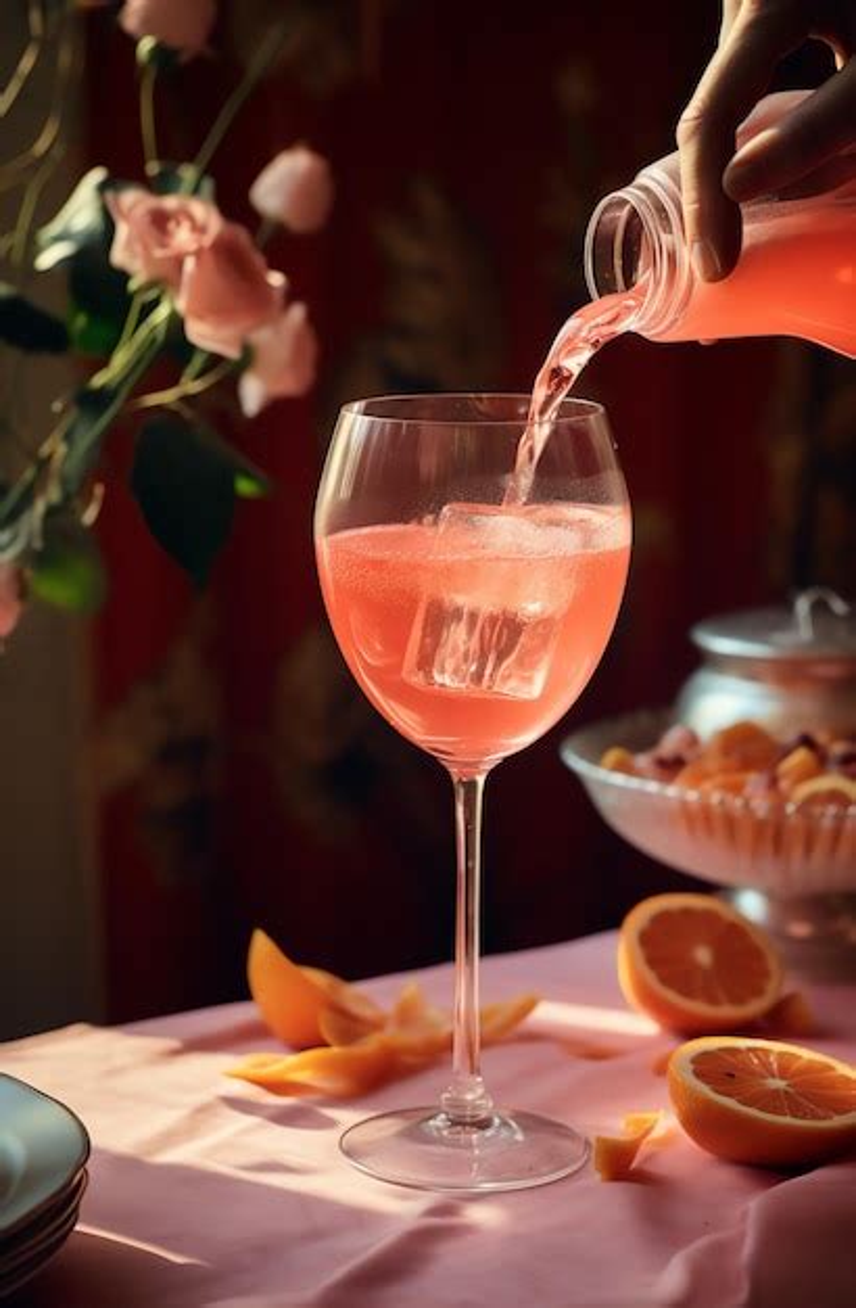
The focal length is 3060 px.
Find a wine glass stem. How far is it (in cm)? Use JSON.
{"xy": [466, 960], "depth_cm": 85.3}
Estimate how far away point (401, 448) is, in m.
0.825
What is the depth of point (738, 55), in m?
0.820
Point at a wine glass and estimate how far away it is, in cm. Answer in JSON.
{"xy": [472, 678], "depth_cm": 84.0}
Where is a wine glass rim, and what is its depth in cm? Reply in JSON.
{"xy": [477, 418], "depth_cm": 85.2}
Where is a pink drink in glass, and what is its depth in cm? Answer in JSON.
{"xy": [483, 609], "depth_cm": 82.8}
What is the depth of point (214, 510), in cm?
98.7
